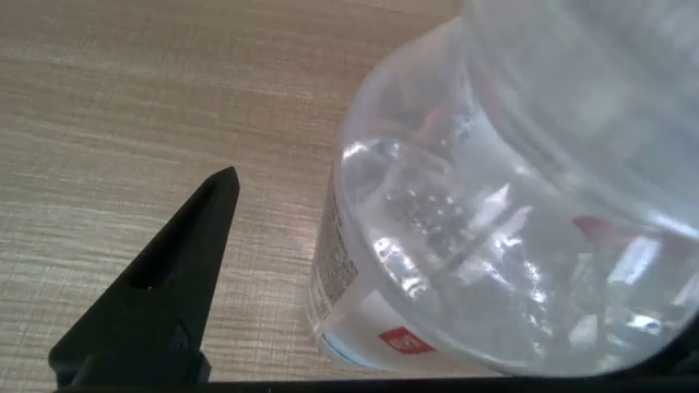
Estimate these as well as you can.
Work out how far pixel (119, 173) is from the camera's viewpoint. Depth: 206 millimetres.
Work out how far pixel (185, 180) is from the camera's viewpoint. Depth: 211 millimetres.
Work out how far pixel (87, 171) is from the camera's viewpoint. Depth: 203 millimetres.
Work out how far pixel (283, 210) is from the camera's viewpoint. Depth: 214 millimetres.
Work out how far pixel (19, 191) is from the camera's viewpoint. Depth: 192 millimetres.
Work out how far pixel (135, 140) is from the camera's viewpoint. Depth: 216 millimetres.
